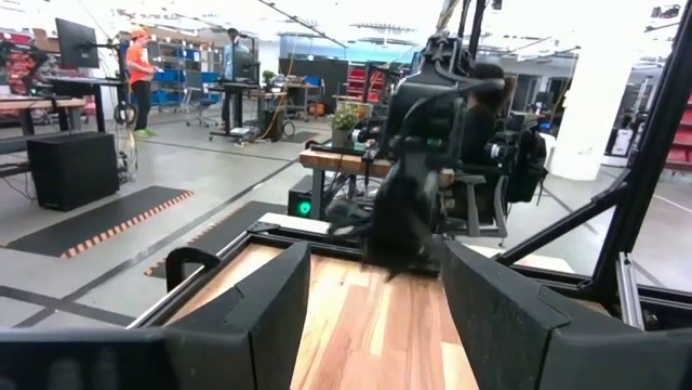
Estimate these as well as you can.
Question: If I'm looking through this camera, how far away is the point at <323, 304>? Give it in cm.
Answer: 59.8 cm

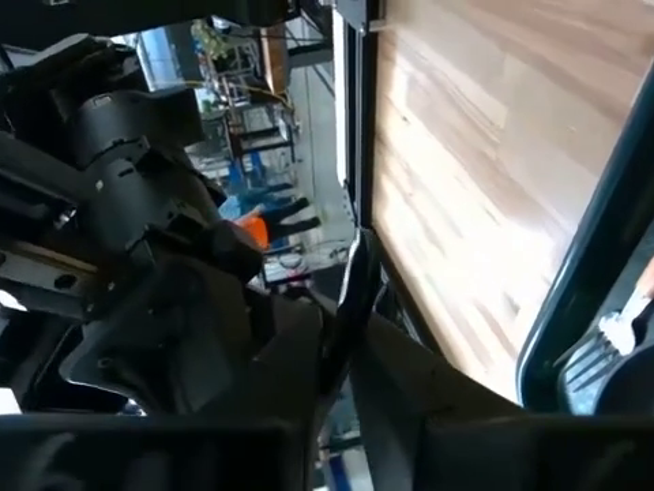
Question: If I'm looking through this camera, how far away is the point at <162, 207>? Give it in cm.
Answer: 15.7 cm

